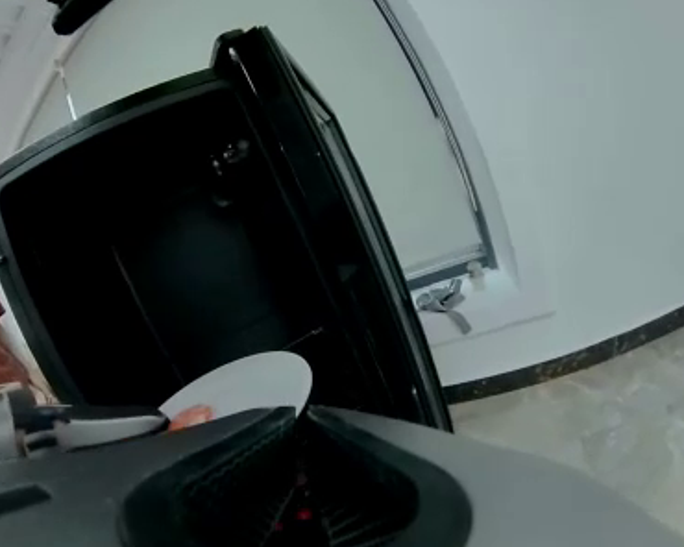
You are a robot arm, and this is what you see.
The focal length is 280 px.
Tell me which of pixel column 200, row 303 and the plate at column 244, row 392 sits nearer to the lens. Answer: The plate at column 244, row 392.
Tell me which of the fridge at column 145, row 267 and pixel column 309, row 145 sits nearer to the lens. Answer: Pixel column 309, row 145.
Tell me which of pixel column 450, row 250 and pixel column 435, row 76 sits nearer to the lens. Answer: Pixel column 435, row 76.
I'd like the distance from the camera to pixel column 533, row 274. Answer: 0.776 m.
